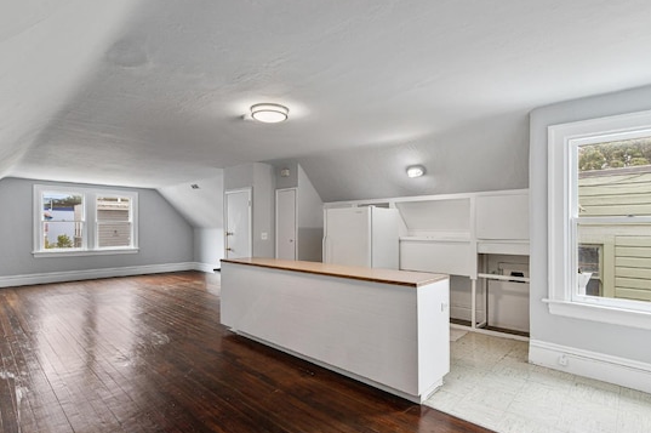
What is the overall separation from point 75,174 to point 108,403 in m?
5.52

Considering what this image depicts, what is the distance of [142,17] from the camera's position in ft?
5.56

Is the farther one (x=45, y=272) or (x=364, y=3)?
(x=45, y=272)

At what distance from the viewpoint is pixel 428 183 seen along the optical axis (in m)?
4.72

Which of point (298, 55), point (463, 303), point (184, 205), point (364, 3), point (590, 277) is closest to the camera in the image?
point (364, 3)

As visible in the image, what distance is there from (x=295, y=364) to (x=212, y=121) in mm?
2418

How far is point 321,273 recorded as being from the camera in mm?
3004

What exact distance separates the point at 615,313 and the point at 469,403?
4.58 ft

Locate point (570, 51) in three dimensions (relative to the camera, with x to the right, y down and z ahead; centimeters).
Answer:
(142, -95, 218)

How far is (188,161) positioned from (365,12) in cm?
439

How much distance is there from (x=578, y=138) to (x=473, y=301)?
6.87 feet

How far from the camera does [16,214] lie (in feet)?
23.1

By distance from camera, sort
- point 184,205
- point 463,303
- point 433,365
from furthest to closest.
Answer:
point 184,205
point 463,303
point 433,365

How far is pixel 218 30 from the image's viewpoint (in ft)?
6.12

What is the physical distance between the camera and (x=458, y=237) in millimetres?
4799

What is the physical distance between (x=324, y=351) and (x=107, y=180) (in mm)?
6550

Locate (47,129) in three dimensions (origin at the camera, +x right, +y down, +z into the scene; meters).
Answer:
(-2.81, -0.88, 3.55)

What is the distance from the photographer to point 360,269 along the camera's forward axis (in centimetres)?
307

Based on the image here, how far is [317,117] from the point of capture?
3412mm

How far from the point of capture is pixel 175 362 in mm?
3175

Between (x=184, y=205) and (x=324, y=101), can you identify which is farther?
(x=184, y=205)

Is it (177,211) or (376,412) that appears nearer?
(376,412)

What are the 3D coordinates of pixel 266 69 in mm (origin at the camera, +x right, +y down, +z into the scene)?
(-392, -956, 2361)
